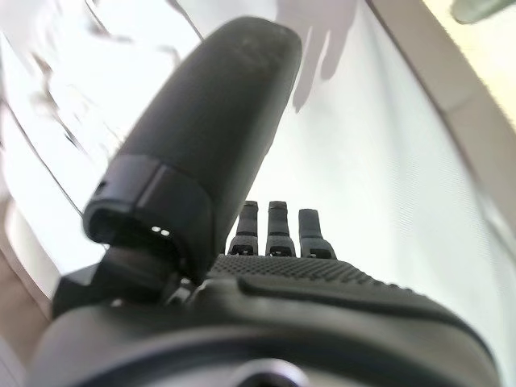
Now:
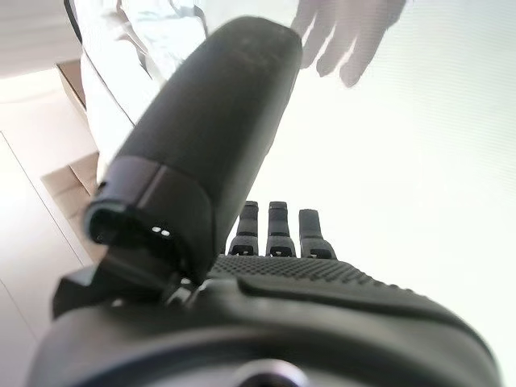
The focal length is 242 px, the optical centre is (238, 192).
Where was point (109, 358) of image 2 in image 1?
on the gripper
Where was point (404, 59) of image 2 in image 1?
[273, 171]
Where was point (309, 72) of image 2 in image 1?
hidden
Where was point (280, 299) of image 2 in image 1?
on the gripper
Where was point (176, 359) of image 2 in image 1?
on the gripper
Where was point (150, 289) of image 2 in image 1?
on the gripper
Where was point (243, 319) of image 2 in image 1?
on the gripper
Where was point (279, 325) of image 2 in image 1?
on the gripper
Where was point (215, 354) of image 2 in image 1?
on the gripper
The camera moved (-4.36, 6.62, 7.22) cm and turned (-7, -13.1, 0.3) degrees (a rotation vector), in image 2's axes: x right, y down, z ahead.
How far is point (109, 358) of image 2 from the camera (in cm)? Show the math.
In image 1: it moves with the camera, so can't triangulate
Depth ≈ 4.5 cm
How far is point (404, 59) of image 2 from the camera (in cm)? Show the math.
In image 1: (273, 171)
Lens distortion: small
With the camera's turn undone = (273, 171) rotated by (7, 13.1, -0.3) degrees = (334, 138)
Shift in y = 138 - 59 = 79 px
Pixels from centre = 138 - 192 = -54 px
Depth = (focal length · move down - pixels from centre · move ahead) / shift = (242 · 6.62 - (-54) · 7.22) / 79 = (1602.04 - (-389.88)) / 79 = 1991.92 / 79 = 25.2 cm
